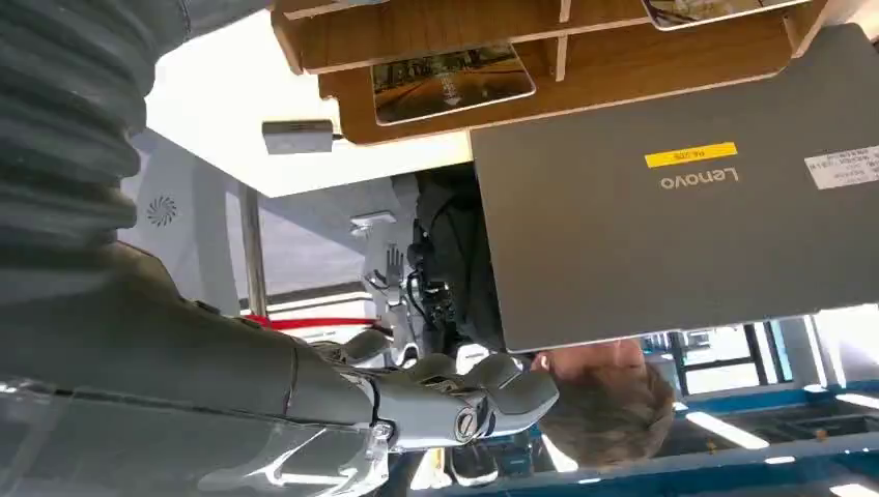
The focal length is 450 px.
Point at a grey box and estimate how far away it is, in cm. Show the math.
Pixel: (296, 135)
Edges: (263, 138), (333, 135)
Size in the image = √((333 - 263)² + (138 - 135)²) = 70 px
Physical size ≈ 6.7 cm
Depth = focal length × physical size / size in the image = 450 × 6.7 / 70 = 43.1 cm
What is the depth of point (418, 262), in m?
2.134
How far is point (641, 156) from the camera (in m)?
0.373
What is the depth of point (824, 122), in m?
0.357
